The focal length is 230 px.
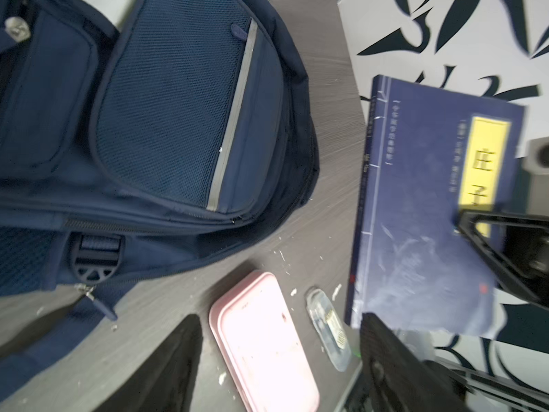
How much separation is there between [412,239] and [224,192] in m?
0.17

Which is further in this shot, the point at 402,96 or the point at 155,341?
the point at 155,341

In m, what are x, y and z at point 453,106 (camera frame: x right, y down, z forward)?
(0.140, -0.073, 0.178)

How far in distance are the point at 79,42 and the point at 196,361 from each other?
0.22 metres

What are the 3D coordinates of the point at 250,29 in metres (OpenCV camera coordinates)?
(-0.027, -0.187, 0.256)

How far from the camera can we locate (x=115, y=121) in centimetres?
16.9

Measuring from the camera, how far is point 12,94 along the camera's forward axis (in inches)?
5.59

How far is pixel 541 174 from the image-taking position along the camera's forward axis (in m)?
0.20

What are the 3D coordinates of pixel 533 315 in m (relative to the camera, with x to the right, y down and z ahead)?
(0.557, 0.221, 0.499)

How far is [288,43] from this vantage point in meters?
0.28

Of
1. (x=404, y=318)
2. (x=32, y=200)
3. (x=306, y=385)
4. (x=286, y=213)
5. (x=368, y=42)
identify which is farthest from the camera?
(x=368, y=42)

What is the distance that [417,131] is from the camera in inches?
7.03

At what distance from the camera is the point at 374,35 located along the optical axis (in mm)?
557

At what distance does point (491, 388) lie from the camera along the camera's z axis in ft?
1.88

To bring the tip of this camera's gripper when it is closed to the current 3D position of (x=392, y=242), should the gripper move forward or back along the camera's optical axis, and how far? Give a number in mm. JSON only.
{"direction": "forward", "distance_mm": 86}

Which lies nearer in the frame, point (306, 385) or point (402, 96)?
point (402, 96)

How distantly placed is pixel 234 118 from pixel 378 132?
0.14 m

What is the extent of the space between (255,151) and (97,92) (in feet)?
0.45

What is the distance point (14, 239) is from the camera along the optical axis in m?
0.15

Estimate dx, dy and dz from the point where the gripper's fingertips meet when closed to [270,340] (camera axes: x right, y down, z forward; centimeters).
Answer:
(-0.5, 10.2, 18.2)

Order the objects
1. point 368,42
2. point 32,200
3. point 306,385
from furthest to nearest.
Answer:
point 368,42
point 306,385
point 32,200

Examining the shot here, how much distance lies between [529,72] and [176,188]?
62.3 cm

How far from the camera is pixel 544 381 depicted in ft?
1.71

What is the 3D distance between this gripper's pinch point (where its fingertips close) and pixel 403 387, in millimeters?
49

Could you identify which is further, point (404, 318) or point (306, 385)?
point (306, 385)

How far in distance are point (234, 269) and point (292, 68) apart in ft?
0.82

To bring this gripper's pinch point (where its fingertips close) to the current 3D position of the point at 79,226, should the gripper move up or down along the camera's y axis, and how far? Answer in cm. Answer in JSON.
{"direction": "up", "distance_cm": 3.5}
